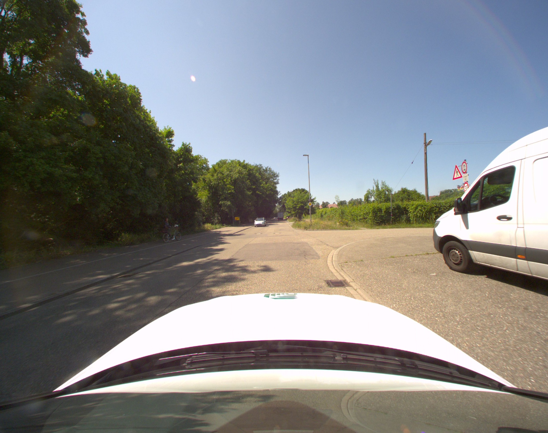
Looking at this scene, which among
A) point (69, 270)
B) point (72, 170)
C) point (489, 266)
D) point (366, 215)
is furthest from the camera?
point (366, 215)

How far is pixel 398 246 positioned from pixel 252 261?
5.67 m

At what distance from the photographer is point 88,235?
516 inches

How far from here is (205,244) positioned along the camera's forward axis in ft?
45.7

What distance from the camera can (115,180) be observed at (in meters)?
11.2

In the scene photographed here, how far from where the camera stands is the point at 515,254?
340 cm

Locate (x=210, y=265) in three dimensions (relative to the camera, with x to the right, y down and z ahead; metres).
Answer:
(-2.24, 1.64, 6.86)

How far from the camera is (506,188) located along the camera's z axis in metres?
3.39

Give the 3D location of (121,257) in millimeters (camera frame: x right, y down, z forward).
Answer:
(-6879, 1855, 9042)

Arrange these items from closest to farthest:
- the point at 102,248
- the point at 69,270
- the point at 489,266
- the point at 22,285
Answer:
1. the point at 489,266
2. the point at 22,285
3. the point at 69,270
4. the point at 102,248

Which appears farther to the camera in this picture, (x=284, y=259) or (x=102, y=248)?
(x=102, y=248)

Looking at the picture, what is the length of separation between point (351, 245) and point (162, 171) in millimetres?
14557

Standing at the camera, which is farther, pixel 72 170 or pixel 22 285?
pixel 72 170

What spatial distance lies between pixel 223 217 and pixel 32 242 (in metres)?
29.6

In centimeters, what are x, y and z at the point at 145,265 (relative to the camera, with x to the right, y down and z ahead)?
(-509, 190, 789)

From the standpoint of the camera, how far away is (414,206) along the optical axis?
17782mm

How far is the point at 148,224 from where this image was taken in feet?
55.8

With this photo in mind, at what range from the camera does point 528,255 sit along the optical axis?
324 cm

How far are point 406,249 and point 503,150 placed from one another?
4425 millimetres

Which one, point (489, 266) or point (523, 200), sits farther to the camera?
point (489, 266)

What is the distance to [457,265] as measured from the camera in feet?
15.1

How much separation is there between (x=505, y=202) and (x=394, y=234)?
917 centimetres

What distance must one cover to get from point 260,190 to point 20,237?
5068 cm
